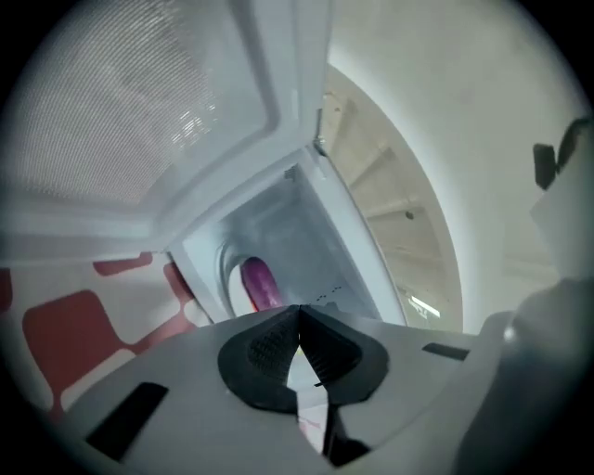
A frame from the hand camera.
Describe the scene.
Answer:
A fisheye wrist-camera view looks past a gripper into a pale, box-like space holding a rounded purple and white object. A pale panel with a finely textured area is at the upper left, above a red and white patterned surface. On the right is a large, curved white and cream structure.
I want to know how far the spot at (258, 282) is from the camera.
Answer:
20.5 cm.
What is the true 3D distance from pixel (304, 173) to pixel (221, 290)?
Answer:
19.0 cm.
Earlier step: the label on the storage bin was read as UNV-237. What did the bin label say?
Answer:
UNV-237
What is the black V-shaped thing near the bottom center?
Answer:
The gripper's fingers
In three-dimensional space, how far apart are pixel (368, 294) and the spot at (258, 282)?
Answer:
15.7 cm.
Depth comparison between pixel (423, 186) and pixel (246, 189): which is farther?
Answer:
Pixel (423, 186).
